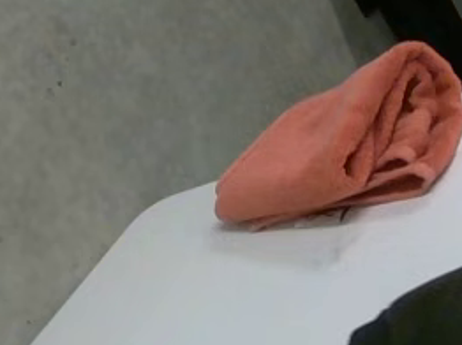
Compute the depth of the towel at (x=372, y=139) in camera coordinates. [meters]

~0.599m

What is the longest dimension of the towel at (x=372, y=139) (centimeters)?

~25.5cm

